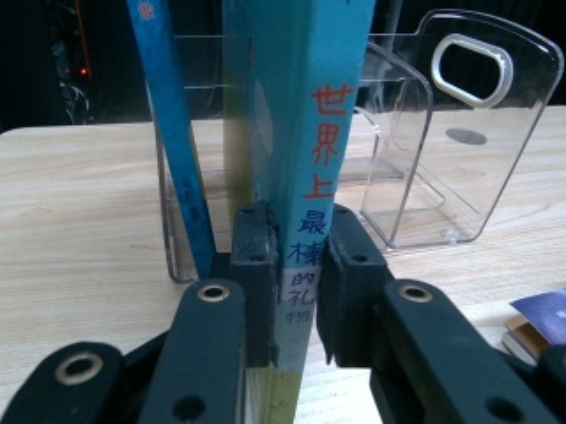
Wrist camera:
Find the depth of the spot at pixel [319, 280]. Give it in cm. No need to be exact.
Around 9 cm.
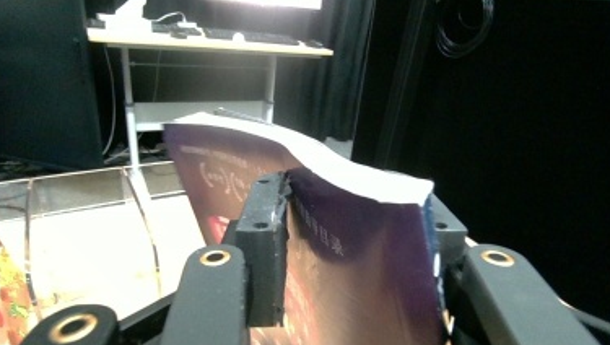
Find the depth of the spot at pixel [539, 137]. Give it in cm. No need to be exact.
Around 119 cm.
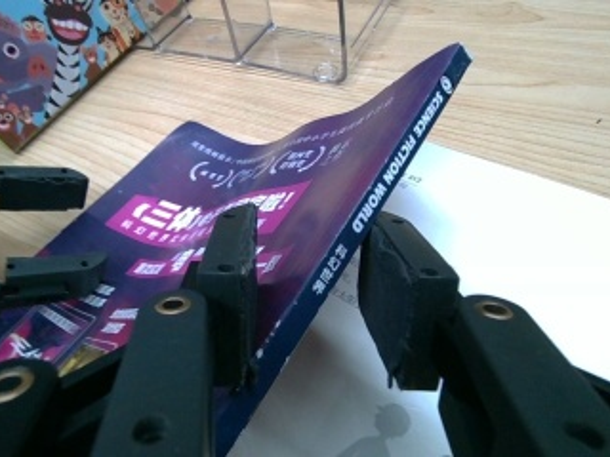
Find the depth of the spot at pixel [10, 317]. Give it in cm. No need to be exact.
Around 17 cm.
